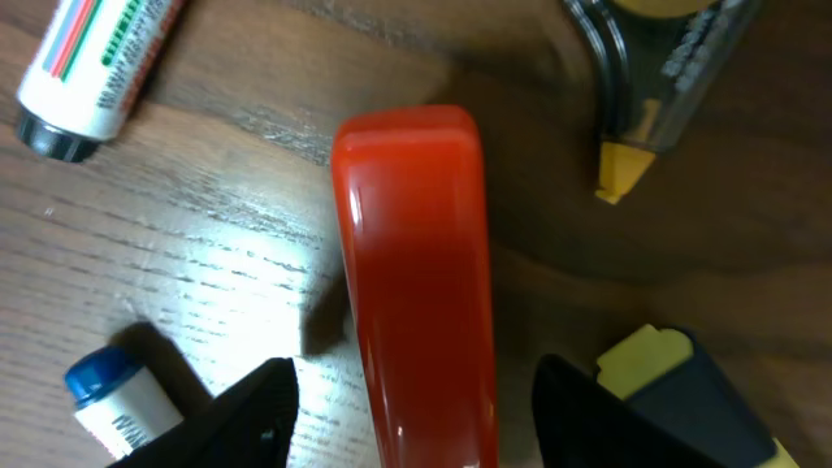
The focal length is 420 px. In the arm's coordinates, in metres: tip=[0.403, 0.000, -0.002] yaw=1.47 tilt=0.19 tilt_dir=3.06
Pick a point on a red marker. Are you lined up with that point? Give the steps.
Red marker: pixel (416, 286)
Going straight down, the gripper lands at: (411, 387)
Offset right in the picture ≈ 0.002 m
Offset up in the picture ≈ 0.033 m
Picture right, in the arm's axes = (cos(yaw), sin(yaw)) = (cos(1.47), sin(1.47)) = (0.101, 0.995)
Picture up, in the arm's axes = (-sin(yaw), cos(yaw)) = (-0.995, 0.101)
Move = offset right · picture right + offset up · picture up = 0.002 · (0.101, 0.995) + 0.033 · (-0.995, 0.101) = (-0.033, 0.005) m
Target = tip + move = (0.403, 0.000) + (-0.033, 0.005) = (0.370, 0.005) m
Length of the move = √((-0.033)² + 0.005²) = 0.033 m
Lined up (within 0.02 m)? 0.033 ≥ 0.02, so no
